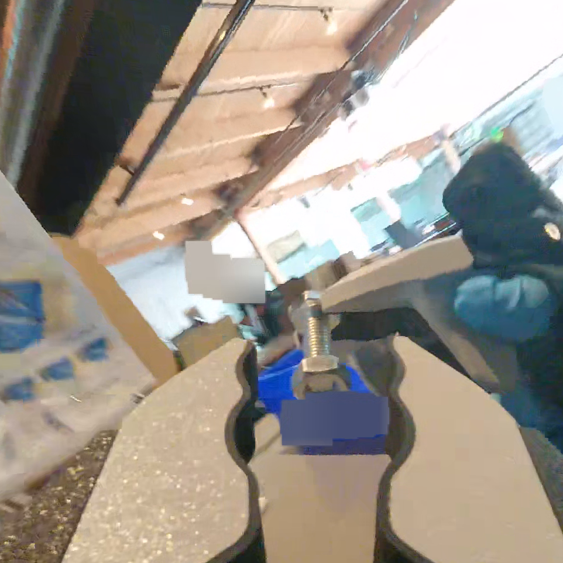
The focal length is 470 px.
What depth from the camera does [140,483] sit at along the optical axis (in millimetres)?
77

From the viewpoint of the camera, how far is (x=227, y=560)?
61 millimetres

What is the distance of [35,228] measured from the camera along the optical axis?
578mm

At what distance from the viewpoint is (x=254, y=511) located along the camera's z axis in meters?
0.069

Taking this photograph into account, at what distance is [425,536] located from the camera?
0.062 meters

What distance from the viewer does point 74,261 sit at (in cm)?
58.8

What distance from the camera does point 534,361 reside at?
165 mm

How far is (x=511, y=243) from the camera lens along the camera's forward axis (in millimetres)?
173
